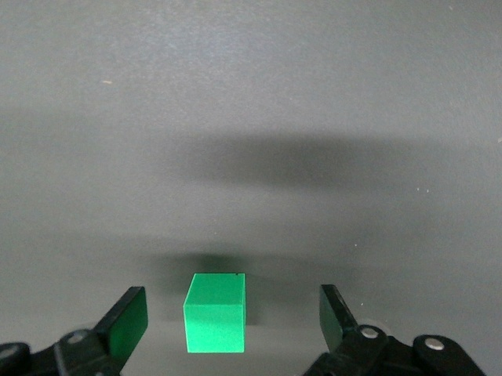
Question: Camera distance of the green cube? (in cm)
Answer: 17.3 cm.

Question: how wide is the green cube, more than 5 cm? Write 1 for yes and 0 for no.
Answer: 0

